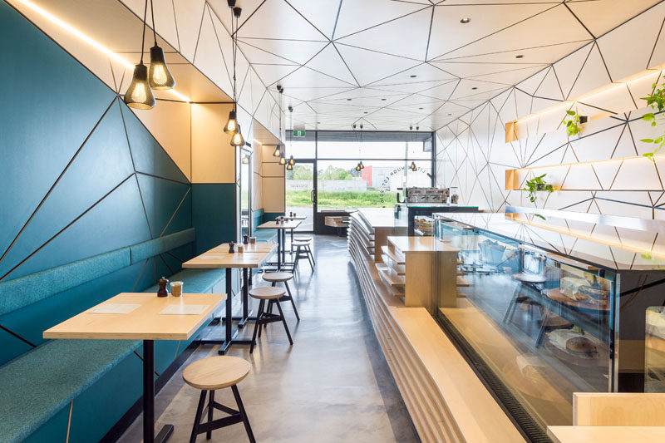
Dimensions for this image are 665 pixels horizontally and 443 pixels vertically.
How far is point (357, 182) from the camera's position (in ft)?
41.5

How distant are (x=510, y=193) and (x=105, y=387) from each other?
7.18 metres

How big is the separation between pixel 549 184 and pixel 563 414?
5.54 meters

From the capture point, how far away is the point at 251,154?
22.8 ft

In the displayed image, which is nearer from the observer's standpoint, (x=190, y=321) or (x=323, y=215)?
(x=190, y=321)

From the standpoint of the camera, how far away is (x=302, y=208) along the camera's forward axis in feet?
41.0

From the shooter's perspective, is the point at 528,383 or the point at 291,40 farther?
the point at 291,40

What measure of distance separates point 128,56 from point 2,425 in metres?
3.32

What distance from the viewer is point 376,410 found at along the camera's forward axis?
2639 millimetres

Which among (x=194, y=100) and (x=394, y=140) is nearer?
(x=194, y=100)

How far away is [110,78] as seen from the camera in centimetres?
347

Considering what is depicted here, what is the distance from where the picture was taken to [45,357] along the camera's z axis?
2.32 m

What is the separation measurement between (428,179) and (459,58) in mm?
7225

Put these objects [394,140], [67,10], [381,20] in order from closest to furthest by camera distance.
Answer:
[67,10]
[381,20]
[394,140]

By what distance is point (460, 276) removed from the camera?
2.44 m

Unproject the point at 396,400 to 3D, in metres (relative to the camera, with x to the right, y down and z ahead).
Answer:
(0.49, 1.39, 2.77)

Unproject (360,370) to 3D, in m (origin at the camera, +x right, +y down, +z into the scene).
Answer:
(0.25, 1.35, 3.23)

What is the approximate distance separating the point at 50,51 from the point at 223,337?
3.02 meters

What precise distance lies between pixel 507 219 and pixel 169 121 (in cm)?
429

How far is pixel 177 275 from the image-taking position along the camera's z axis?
4.61 m

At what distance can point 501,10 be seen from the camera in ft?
13.1

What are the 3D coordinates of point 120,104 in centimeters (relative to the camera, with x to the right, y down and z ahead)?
(-216, -119, 362)

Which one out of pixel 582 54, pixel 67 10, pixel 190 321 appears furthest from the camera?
pixel 582 54
